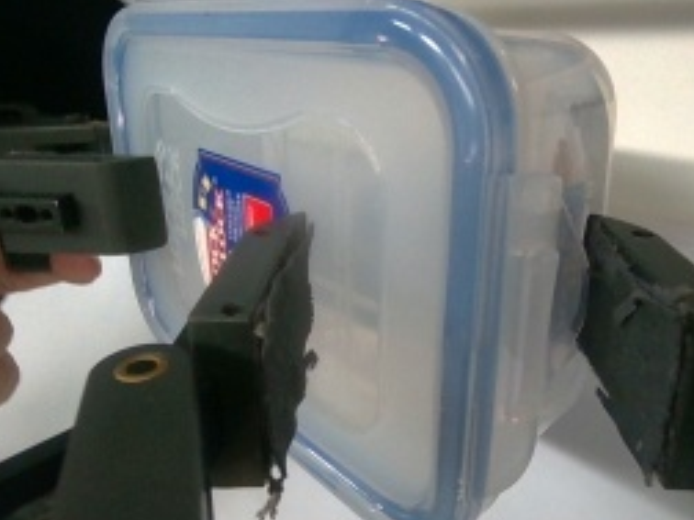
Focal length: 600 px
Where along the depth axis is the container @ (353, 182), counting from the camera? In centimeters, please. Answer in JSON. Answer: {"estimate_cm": 8.8}
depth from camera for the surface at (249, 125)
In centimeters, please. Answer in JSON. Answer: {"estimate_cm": 11.0}
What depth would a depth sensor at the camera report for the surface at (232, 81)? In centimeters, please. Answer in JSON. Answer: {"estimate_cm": 11.0}
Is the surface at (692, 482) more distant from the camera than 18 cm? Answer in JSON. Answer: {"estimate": false}
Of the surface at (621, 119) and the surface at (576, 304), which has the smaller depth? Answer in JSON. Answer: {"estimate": "surface at (576, 304)"}
